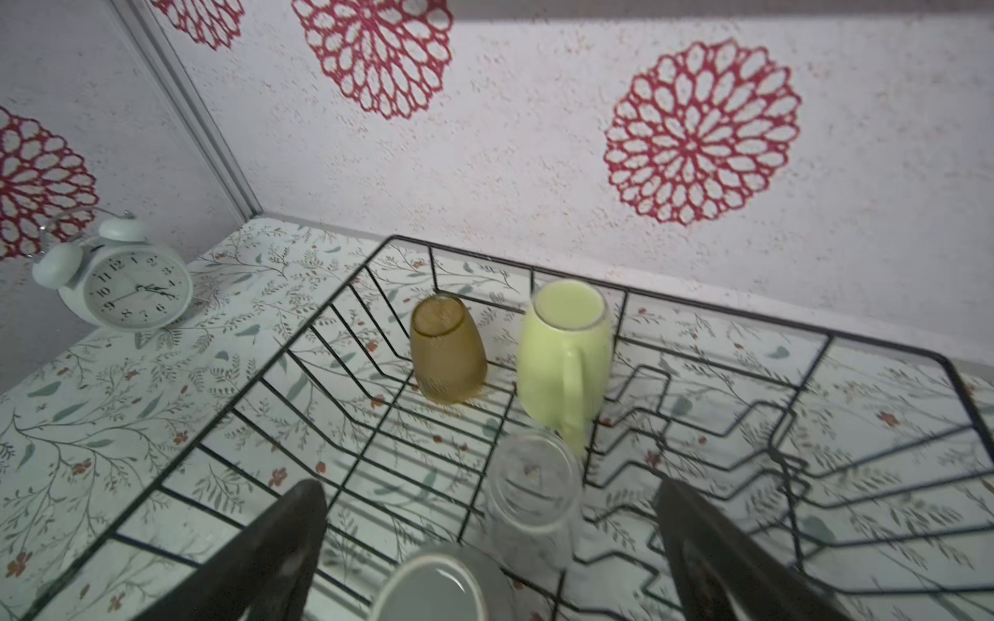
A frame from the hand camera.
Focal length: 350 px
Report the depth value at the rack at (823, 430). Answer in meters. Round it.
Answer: It's roughly 0.32 m from the lens.
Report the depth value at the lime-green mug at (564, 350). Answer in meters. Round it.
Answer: It's roughly 0.25 m from the lens.
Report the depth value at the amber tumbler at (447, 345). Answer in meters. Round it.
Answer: It's roughly 0.30 m from the lens.
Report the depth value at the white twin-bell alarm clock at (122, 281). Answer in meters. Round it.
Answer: It's roughly 0.41 m from the lens.
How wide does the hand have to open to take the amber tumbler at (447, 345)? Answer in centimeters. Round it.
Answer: The amber tumbler at (447, 345): about 6 cm.
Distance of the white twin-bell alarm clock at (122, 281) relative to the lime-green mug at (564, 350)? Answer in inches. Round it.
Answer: Somewhere around 20 in.
